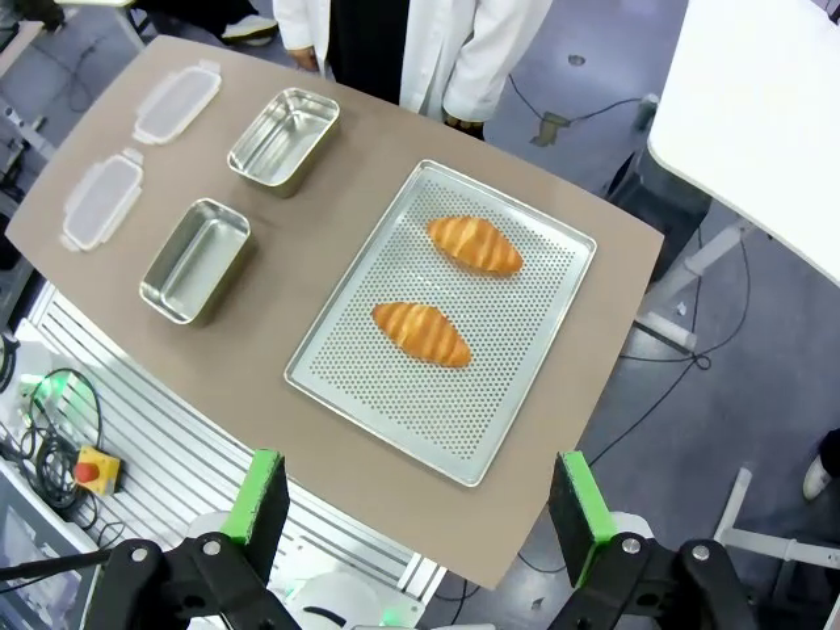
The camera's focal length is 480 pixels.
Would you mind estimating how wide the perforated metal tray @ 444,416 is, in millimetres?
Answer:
309
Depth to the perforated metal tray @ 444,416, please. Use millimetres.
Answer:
635
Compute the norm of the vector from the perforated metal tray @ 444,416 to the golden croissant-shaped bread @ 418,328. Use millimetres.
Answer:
125
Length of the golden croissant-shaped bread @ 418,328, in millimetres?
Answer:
121
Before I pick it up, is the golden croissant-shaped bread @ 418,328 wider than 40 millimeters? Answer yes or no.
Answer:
Yes.
